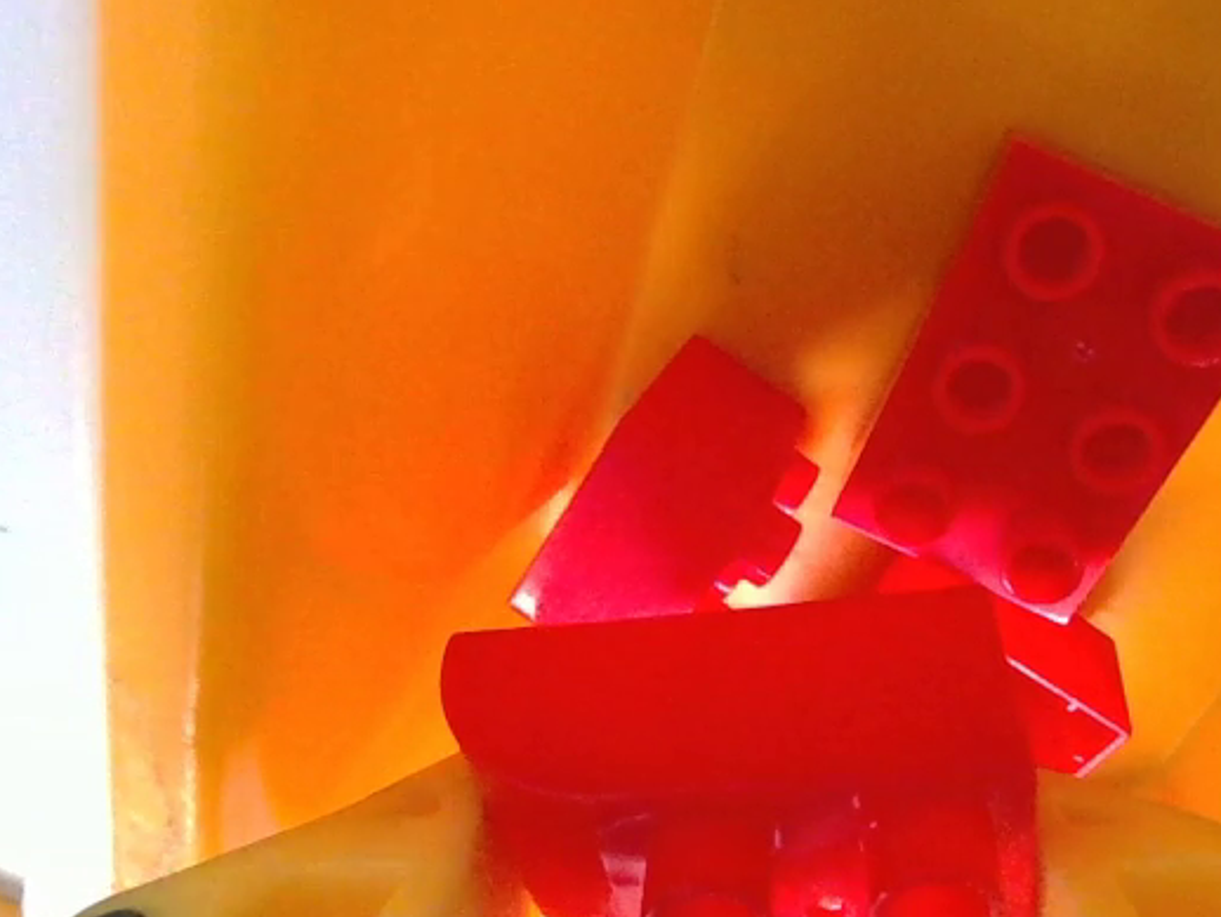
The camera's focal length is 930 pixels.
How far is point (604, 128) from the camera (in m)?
0.093
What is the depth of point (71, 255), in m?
0.150
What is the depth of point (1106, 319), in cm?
10.2
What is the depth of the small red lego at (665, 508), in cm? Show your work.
Physical size: about 2.6 cm
Opposite edges: (594, 464), (770, 574)
Size in the image = sqrt((770 - 594)^2 + (574 - 464)^2) = 208 px
Depth = focal length * physical size / size in the image = 930 * 2.6 / 208 = 11.6 cm
